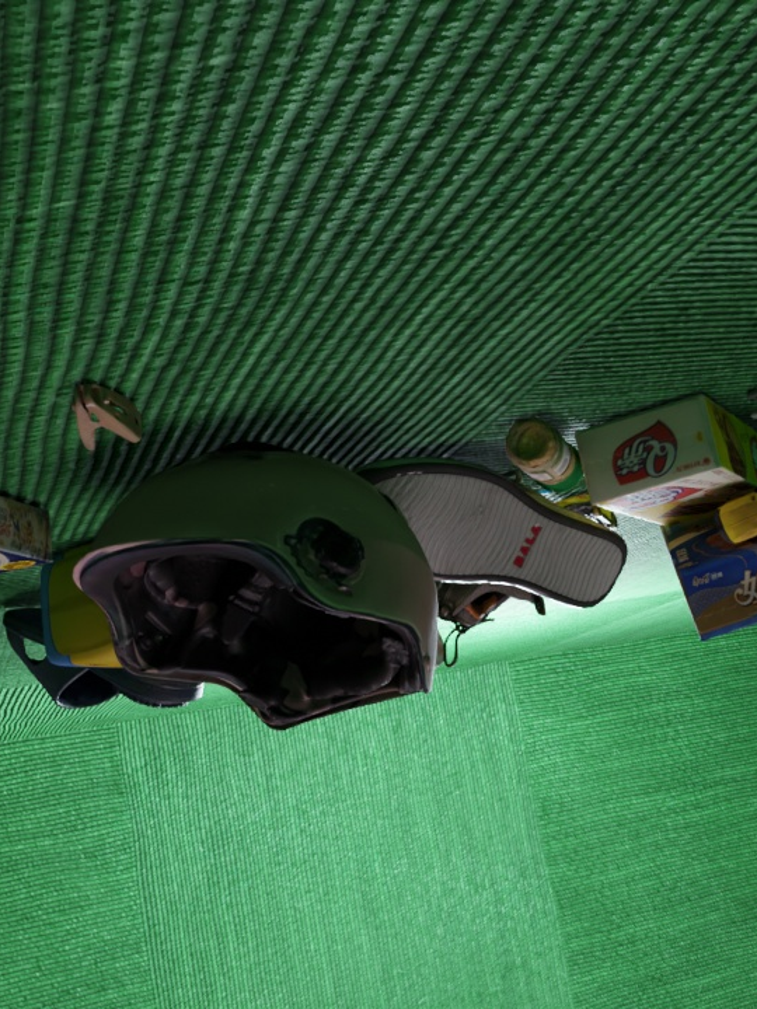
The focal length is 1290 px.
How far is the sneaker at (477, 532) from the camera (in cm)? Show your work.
Edges: (377, 489), (619, 534)
Real size across the line of sight ≈ 20.3 cm
Size in the image = √((619 − 377)² + (534 − 489)²) = 246 px
Depth = focal length × real size ÷ size in the image = 1290 × 20.3 ÷ 246 = 106.5 cm
